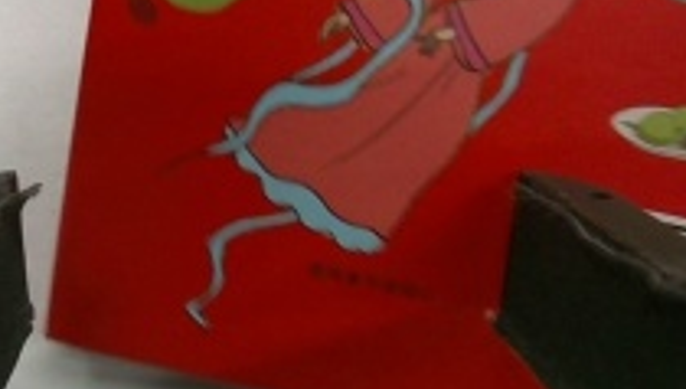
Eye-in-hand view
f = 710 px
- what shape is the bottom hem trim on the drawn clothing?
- It's a wavy, scalloped band.
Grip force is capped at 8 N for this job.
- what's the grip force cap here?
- 8 N
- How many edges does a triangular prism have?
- Nine edges
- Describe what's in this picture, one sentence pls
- A red, book-like item with a drawn figure in a pink dress and light blue ribbons lies on a pale surface, with dark gripper jaws at both sides.
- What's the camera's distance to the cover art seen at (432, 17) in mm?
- 106 millimetres
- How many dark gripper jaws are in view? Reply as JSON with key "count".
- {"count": 2}
